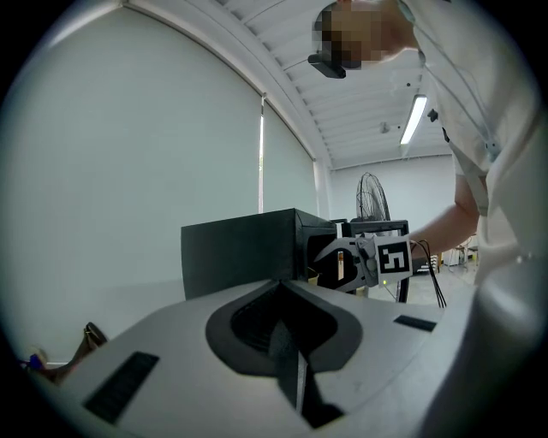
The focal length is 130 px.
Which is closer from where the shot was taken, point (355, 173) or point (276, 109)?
point (276, 109)

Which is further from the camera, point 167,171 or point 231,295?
point 167,171

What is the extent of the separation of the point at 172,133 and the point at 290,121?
1663 mm

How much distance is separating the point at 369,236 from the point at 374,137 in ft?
10.444

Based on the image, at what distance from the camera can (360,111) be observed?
1561 mm

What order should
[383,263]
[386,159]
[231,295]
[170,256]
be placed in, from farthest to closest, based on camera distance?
[386,159] → [170,256] → [383,263] → [231,295]

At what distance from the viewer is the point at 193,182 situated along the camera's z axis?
57.9cm

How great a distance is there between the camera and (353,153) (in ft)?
9.051

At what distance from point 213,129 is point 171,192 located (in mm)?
495

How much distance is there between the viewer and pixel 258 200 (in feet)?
3.302

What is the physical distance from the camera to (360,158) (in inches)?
111.04

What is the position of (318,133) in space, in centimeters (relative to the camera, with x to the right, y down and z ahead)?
(83.8, -164.4, 218.4)

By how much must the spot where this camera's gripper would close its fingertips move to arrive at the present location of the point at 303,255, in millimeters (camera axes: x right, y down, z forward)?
(27, -7, 46)

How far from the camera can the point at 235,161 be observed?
0.830 metres

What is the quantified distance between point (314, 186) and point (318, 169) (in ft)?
1.430

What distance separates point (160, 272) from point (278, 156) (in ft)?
4.620

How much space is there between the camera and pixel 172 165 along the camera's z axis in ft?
1.591

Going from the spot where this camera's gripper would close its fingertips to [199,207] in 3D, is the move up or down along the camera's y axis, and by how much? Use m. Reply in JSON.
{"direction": "up", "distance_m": 0.108}

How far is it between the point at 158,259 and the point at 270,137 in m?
1.392

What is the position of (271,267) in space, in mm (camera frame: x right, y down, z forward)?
(-6, 60, 152)

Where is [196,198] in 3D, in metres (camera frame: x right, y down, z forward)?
(-0.400, -0.102, 0.590)

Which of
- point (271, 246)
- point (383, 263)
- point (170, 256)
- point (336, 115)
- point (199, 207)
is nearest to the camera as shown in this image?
point (271, 246)

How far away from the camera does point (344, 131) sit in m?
2.079

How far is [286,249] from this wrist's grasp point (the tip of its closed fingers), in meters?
0.038

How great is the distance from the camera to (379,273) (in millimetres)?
185

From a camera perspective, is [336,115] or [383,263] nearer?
[383,263]

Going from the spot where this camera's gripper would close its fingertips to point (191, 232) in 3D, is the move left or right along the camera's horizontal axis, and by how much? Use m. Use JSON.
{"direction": "left", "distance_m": 0.204}
